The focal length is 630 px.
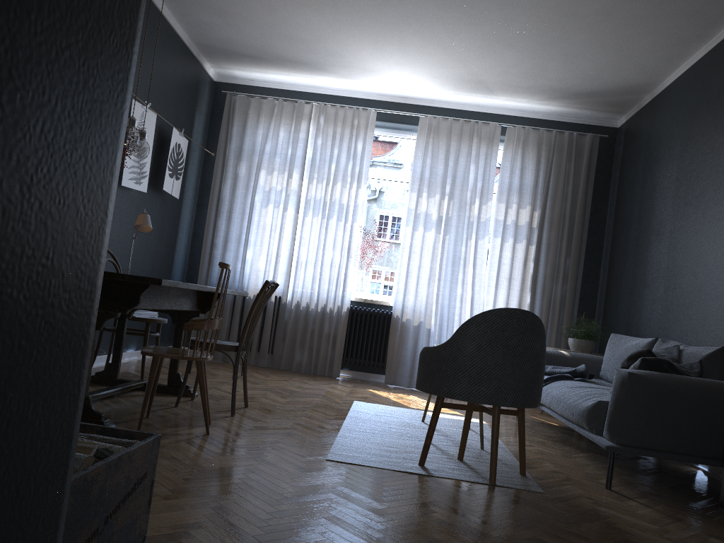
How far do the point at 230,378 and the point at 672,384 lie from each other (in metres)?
3.42

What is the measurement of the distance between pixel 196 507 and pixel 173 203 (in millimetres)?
4491

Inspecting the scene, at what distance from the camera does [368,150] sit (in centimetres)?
646

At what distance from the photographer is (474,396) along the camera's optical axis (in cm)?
288

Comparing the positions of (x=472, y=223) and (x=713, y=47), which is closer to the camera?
(x=713, y=47)

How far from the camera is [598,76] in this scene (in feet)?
17.8

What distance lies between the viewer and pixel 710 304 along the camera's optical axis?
13.5 ft

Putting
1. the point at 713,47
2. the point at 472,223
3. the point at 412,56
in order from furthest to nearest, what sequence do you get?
the point at 472,223 → the point at 412,56 → the point at 713,47

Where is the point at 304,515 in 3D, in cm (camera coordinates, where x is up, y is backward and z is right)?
(-78, -210, -19)

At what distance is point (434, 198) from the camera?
6359mm

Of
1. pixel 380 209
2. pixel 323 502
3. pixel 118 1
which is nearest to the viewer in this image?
pixel 118 1

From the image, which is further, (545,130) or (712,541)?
(545,130)

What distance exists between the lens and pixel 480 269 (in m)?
6.27

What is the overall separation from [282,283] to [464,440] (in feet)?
11.7

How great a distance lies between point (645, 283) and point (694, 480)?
2037 millimetres

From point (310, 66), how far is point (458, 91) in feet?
4.86

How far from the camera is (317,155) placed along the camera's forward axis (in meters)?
6.48

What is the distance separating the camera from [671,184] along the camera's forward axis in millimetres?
4979

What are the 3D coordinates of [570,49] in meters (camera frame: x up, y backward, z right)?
(1.86, -5.01, 1.67)

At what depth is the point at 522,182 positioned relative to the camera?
631 centimetres

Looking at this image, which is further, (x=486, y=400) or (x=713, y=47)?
(x=713, y=47)

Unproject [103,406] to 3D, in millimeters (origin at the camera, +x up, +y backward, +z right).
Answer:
(-680, -3419, -1409)

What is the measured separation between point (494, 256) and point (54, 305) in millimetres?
5726
